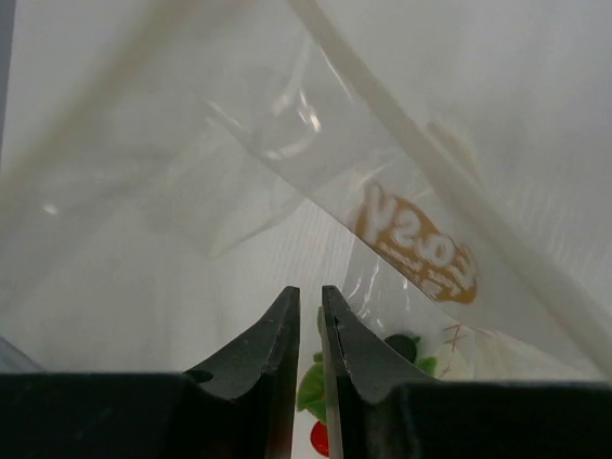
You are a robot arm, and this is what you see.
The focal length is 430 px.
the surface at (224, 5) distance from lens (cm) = 30.7
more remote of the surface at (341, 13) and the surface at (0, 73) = surface at (0, 73)
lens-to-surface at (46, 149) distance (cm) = 41.4
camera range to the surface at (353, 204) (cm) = 26.6
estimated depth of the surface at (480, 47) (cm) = 22.9
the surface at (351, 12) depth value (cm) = 26.3
